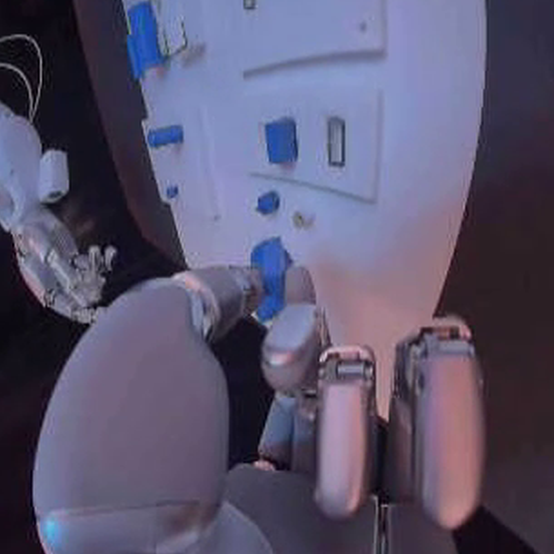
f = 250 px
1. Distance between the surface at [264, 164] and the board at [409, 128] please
~119 mm.
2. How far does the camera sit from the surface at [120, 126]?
~425 mm.
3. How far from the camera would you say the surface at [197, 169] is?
~276 mm.
